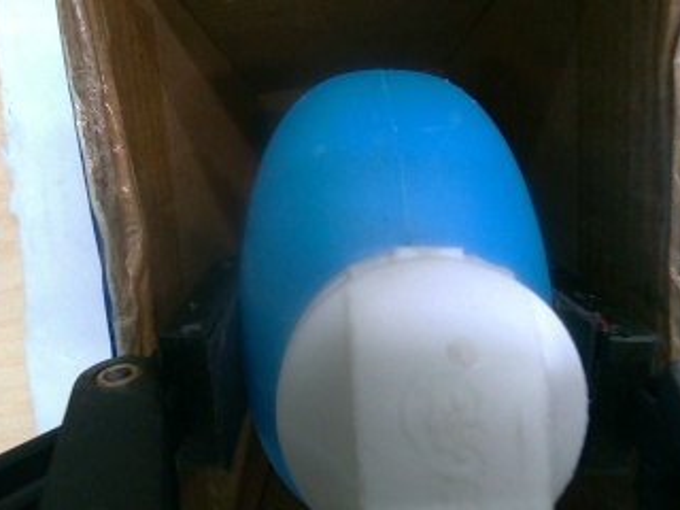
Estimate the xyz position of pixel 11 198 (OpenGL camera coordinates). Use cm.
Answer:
(-17.8, 3.1, -24.7)

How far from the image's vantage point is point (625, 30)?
0.274 ft

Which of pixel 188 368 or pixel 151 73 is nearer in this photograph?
pixel 188 368

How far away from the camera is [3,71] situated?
24.0 centimetres

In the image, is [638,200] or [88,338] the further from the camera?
[88,338]

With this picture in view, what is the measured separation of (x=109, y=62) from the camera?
76 mm

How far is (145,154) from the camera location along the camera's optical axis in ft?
0.28

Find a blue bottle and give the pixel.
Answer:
(387,192)

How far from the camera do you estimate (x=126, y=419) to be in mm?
59

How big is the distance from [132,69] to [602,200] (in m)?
0.10

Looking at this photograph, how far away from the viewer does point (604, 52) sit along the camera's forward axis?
0.300ft

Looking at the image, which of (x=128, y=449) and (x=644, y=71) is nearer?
(x=128, y=449)

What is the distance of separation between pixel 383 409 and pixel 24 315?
0.28 m

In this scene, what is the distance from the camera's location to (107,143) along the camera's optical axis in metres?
0.07

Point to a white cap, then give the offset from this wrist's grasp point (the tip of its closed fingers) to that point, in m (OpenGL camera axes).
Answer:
(430, 383), offset (0.001, -0.007, 0.061)

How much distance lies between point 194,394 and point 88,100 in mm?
50

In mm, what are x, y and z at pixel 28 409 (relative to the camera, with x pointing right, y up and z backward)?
(-185, -91, -270)

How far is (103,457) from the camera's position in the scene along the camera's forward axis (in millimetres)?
53

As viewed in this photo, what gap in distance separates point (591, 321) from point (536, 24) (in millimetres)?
68
